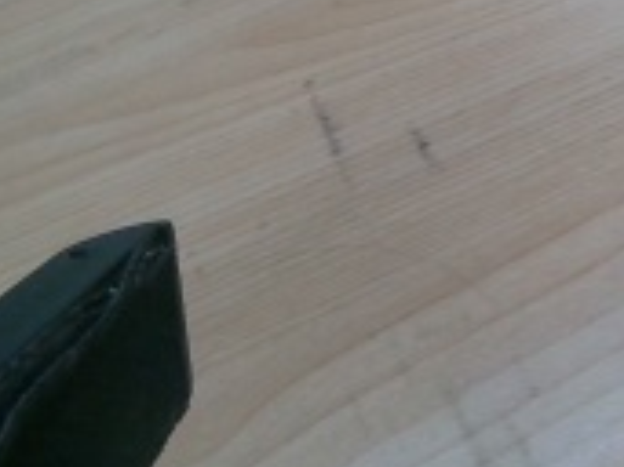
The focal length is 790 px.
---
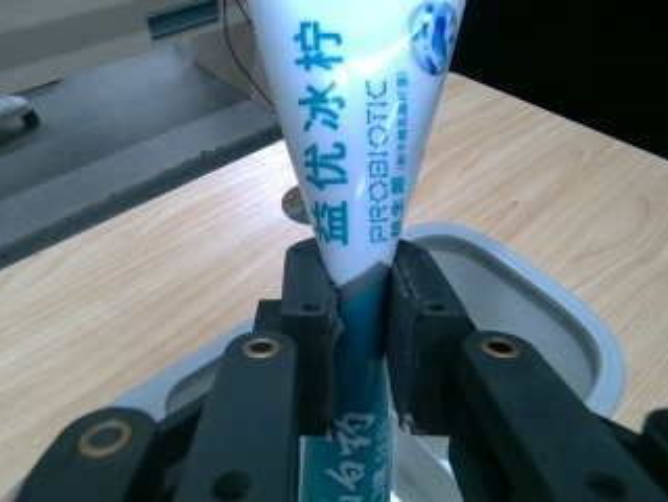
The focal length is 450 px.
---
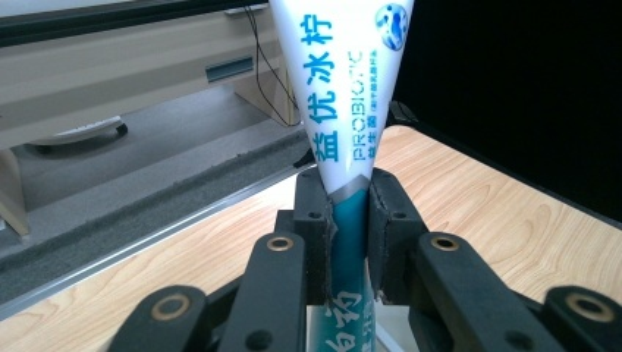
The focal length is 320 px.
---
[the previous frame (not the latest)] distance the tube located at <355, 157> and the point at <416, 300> 0.028 m
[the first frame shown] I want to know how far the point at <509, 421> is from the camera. 0.159 m
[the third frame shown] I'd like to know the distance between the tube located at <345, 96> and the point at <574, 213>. 0.424 m
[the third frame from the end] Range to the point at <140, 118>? 0.234 m
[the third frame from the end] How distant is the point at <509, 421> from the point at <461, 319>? 0.025 m
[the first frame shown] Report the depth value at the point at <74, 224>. 0.221 m
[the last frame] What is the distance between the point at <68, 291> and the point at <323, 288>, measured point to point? 0.328 m
